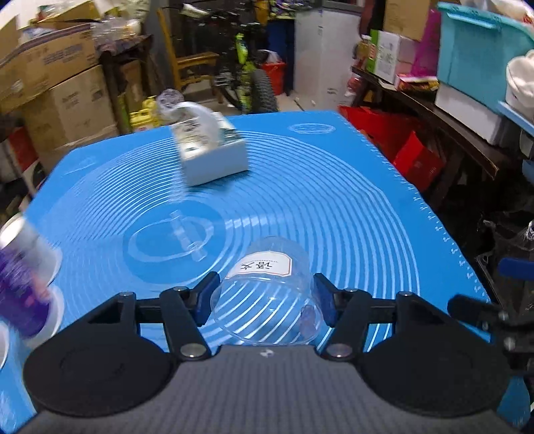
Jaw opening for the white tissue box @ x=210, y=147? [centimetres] 8.8
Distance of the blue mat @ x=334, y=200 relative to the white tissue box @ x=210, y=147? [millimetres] 175
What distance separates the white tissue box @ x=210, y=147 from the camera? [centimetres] 31.4
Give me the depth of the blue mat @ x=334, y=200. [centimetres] 31.0
